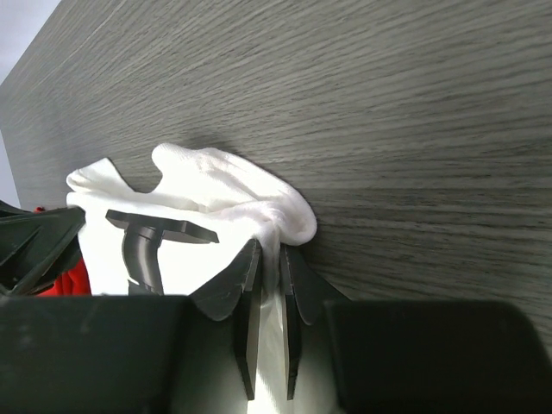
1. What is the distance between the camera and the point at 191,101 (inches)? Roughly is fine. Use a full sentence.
The point at 191,101 sits 7 inches from the camera.
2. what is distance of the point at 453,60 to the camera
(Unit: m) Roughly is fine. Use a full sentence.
In this image, the depth of the point at 453,60 is roughly 0.09 metres.
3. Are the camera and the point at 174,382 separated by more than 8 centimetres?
no
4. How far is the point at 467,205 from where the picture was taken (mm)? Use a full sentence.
From where the picture was taken, the point at 467,205 is about 98 millimetres away.
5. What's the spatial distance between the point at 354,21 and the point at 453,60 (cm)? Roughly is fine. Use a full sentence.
The estimated distance from the point at 453,60 to the point at 354,21 is 4 centimetres.
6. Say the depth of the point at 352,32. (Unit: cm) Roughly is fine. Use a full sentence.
Looking through the camera, the point at 352,32 is about 11 centimetres away.
